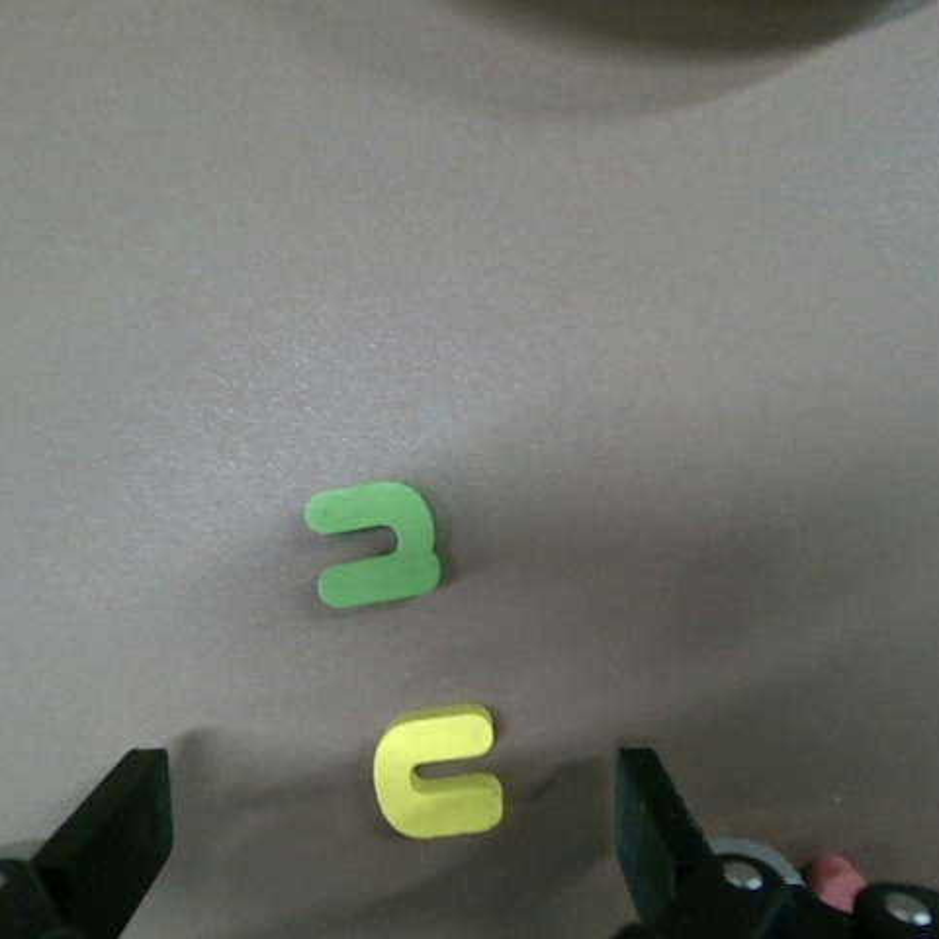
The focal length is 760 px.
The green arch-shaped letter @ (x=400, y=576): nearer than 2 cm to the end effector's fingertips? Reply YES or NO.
NO.
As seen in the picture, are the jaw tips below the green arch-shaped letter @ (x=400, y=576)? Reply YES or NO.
YES.
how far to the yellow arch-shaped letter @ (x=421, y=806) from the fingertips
About 18 mm.
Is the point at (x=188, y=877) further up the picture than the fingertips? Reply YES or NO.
NO.
